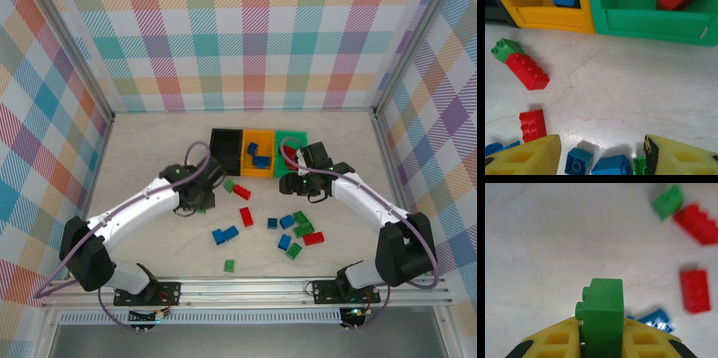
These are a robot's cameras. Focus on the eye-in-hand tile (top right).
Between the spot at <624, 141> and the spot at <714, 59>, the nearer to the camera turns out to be the spot at <714, 59>.
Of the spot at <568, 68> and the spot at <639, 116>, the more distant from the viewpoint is the spot at <568, 68>.
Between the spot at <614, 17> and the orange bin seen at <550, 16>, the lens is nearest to the spot at <614, 17>.
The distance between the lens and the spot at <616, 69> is 0.191 metres.
